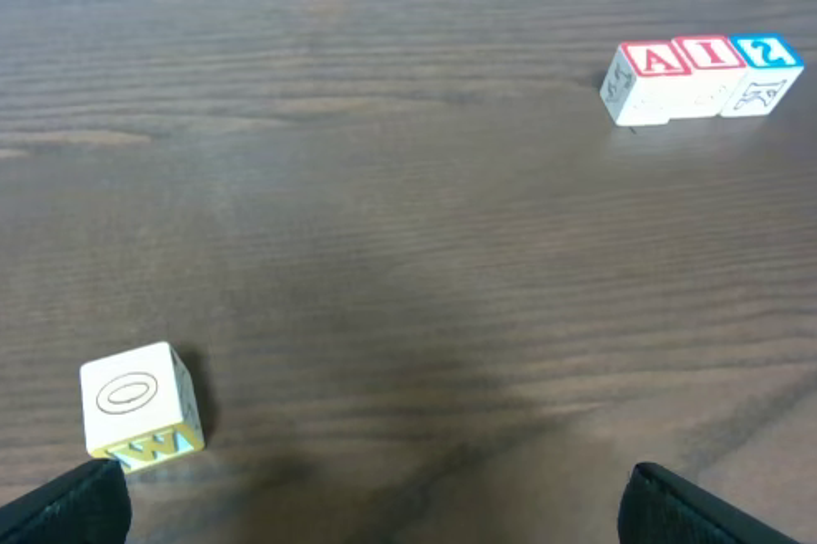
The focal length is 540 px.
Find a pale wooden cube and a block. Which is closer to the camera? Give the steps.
Pale wooden cube: at (643, 85), depth ≈ 26.9 cm
Block: at (140, 400), depth ≈ 16.9 cm
Compare the depths: 16.9 < 26.9
Closer: block
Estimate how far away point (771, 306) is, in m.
0.228
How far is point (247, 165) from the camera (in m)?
0.268
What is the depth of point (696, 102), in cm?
28.3
